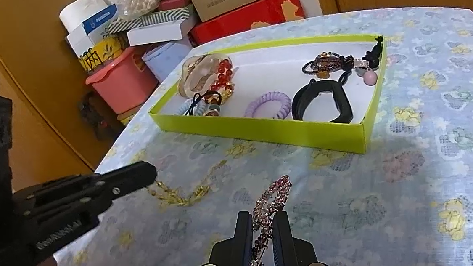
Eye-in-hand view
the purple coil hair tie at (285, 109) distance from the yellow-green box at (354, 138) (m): 0.091
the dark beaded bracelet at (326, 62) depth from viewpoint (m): 0.283
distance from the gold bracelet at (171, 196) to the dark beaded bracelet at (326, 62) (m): 0.227
